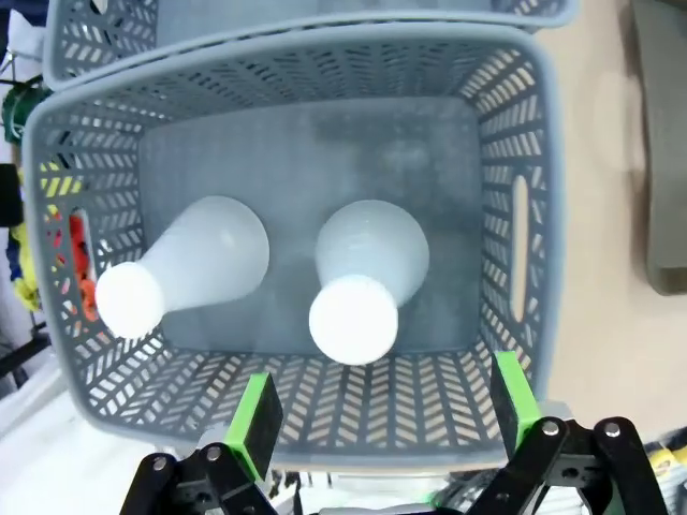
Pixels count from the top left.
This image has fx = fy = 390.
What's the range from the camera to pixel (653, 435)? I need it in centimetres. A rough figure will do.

The depth is 31cm.

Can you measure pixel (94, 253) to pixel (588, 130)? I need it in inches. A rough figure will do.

16in

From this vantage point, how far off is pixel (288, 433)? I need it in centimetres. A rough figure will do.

Depth: 22cm.

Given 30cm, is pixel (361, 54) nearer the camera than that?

Yes.

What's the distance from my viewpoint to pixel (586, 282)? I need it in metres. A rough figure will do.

Pixel (586, 282) sits about 0.29m away.

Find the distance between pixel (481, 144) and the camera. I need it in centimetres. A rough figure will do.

Roughly 26cm from the viewpoint.

